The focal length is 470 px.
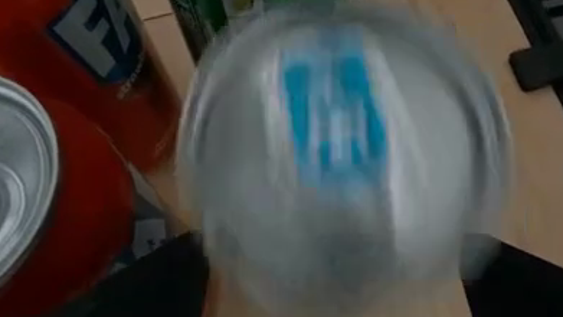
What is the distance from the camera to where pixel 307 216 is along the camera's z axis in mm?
85

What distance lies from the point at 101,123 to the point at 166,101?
0.114 feet

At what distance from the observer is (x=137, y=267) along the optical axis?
0.083 m

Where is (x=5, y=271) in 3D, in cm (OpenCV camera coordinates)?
(-4.6, 1.9, 7.8)

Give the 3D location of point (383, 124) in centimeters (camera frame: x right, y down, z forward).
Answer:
(1.9, -0.6, 8.5)

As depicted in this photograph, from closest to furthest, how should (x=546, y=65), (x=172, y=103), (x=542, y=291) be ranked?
(x=542, y=291)
(x=172, y=103)
(x=546, y=65)

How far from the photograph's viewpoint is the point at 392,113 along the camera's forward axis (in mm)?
86

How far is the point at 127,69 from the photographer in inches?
6.61

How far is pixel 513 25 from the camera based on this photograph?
0.282 m

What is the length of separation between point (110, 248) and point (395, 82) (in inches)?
2.62

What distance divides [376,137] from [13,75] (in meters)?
0.114

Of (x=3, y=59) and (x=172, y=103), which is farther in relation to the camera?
(x=172, y=103)

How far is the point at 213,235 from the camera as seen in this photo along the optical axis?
0.094 metres

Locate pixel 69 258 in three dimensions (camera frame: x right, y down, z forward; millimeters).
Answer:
(-40, 19, 88)

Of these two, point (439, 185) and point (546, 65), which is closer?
point (439, 185)

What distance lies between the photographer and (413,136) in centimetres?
8.6

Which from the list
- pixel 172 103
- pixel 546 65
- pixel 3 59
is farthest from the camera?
pixel 546 65

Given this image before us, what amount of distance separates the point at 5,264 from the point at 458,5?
0.950ft

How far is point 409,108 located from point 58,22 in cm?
10.5

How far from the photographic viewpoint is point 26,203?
0.271 feet

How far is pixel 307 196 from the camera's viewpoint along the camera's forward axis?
85mm
